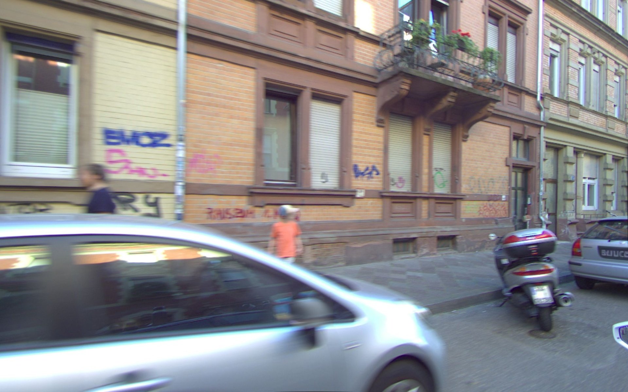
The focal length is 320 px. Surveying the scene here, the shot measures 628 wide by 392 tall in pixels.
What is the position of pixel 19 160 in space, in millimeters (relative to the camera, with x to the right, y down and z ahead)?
(-4043, -495, 4384)

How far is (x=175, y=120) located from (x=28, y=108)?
1.92 m

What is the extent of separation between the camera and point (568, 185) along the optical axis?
12.7m

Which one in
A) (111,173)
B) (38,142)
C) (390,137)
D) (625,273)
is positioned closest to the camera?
(111,173)

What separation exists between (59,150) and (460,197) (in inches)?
350

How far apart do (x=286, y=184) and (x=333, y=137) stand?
159 cm

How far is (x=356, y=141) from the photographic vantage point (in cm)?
704

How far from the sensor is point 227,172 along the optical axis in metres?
5.63

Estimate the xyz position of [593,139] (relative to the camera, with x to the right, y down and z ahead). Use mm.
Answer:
(11641, -2359, 13526)

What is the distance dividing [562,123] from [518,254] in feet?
34.6

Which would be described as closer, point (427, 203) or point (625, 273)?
point (625, 273)

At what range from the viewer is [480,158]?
9438 mm

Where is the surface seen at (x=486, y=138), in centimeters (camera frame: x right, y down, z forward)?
(508, -172, 960)

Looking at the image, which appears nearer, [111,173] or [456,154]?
[111,173]

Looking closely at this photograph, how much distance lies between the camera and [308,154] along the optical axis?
6.60 m

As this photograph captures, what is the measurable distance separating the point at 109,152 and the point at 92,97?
2.47 ft

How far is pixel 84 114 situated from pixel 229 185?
2.26 meters

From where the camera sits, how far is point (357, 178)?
23.2 feet

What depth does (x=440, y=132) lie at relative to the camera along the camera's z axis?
8813mm

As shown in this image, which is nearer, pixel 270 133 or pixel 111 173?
pixel 111 173

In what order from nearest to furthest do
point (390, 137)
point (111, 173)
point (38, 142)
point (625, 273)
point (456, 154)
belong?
point (111, 173), point (38, 142), point (625, 273), point (390, 137), point (456, 154)

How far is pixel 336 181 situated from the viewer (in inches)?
276

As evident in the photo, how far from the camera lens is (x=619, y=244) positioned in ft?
17.6
